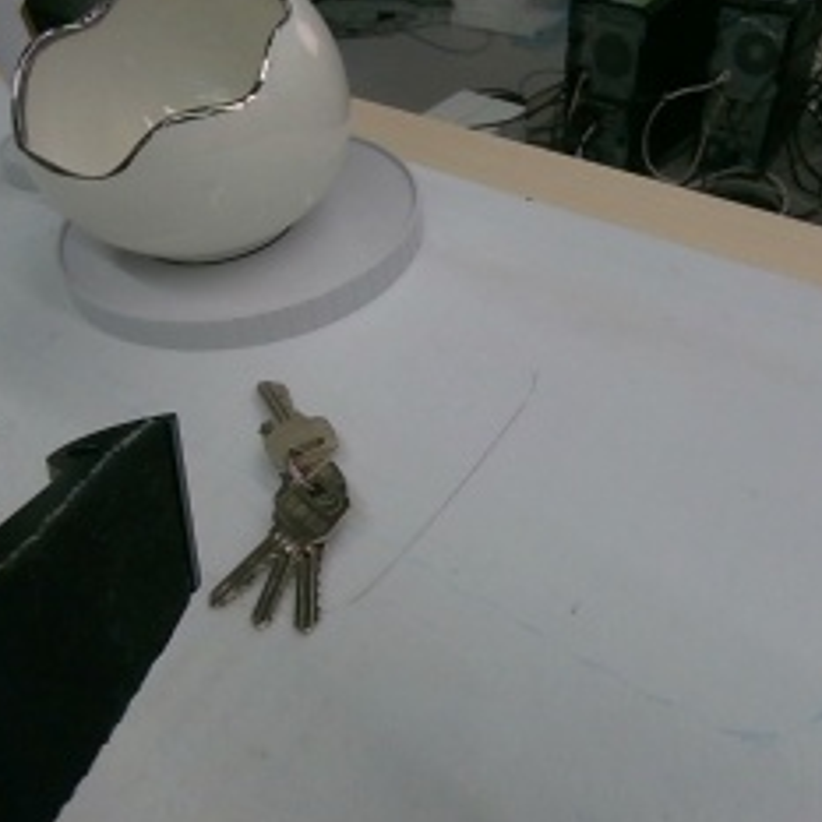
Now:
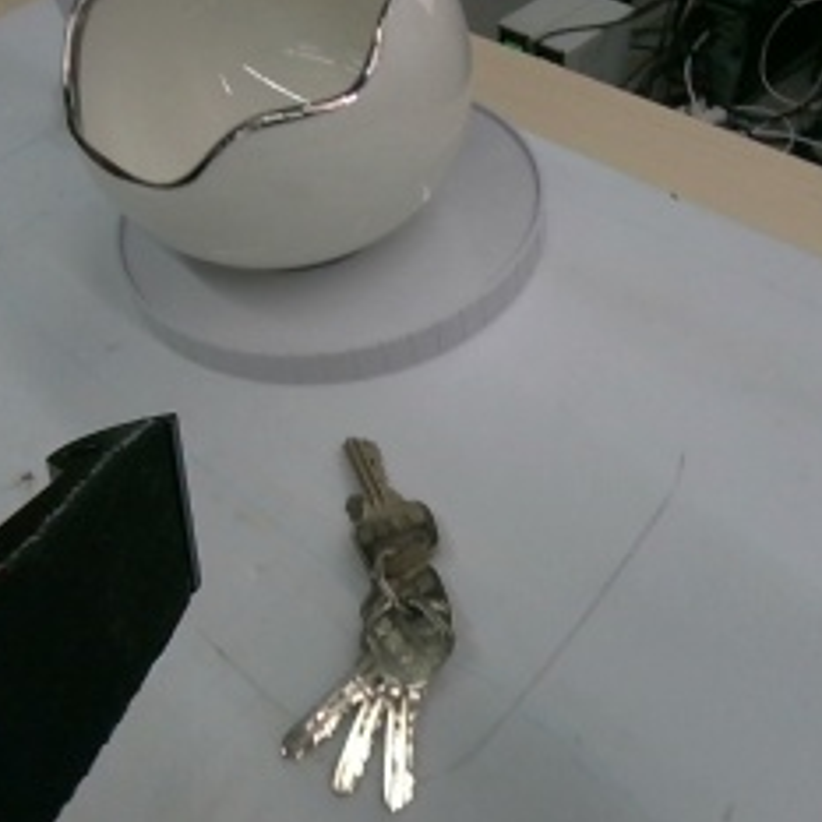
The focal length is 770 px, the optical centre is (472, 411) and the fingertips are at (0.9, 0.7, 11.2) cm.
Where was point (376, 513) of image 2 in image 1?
[285, 430]
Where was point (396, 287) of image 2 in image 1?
[295, 268]
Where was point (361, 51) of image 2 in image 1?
[253, 73]
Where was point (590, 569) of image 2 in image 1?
[462, 454]
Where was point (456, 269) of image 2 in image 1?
[346, 252]
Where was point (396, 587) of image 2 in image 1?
[303, 474]
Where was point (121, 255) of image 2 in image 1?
[60, 260]
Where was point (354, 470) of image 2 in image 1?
[266, 403]
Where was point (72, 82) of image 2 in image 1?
[19, 112]
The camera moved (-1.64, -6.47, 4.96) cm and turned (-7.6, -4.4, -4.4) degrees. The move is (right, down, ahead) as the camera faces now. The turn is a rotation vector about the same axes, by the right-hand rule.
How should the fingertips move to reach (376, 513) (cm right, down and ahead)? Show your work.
Same point in image 1: (285, 430)
Lens distortion: small
Corrected for the turn = (285, 430) rotated by (7.6, 4.4, 4.4) degrees = (349, 316)
Parallax in y = 316 − 513 = -197 px
Pixels from centre = 316 − 411 = -95 px
Depth = (focal length × move down − pixels from centre × move ahead) ÷ parallax = (770 × (-6.47) − (-95) × 4.96) ÷ (-197) = (-4981.9 − (-471.2)) ÷ (-197) = -4510.7 ÷ (-197) = 22.9 cm
Right of the camera = (x − centre x) × depth ÷ focal length = (376 − 472) × 22.9 ÷ 770 = -2.9 cm
Down from the camera = (y − centre y) × depth ÷ focal length = (513 − 411) × 22.9 ÷ 770 = 3.0 cm
Offset = (right, down, depth) − fingertips = (-2.9, 3.0, 22.9) − (0.9, 0.7, 11.2) = (-3.8, 2.3, 11.7) cm
Between the fingers? no
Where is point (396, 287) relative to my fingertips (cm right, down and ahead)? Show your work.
Same point in image 1: (295, 268)
Lens distortion: small
Corrected for the turn = (295, 268) rotated by (7.6, 4.4, 4.4) degrees = (367, 151)
Parallax in y = 151 − 287 = -136 px
Pixels from centre = 151 − 411 = -260 px
Depth = (focal length × move down − pixels from centre × move ahead) ÷ parallax = (770 × (-6.47) − (-260) × 4.96) ÷ (-136) = (-4981.9 − (-1289.6)) ÷ (-136) = -3692.3 ÷ (-136) = 27.1 cm
Right of the camera = (x − centre x) × depth ÷ focal length = (396 − 472) × 27.1 ÷ 770 = -2.7 cm
Down from the camera = (y − centre y) × depth ÷ focal length = (287 − 411) × 27.1 ÷ 770 = -4.4 cm
Offset = (right, down, depth) − fingertips = (-2.7, -4.4, 27.1) − (0.9, 0.7, 11.2) = (-3.6, -5.1, 15.9) cm
Between the fingers? no
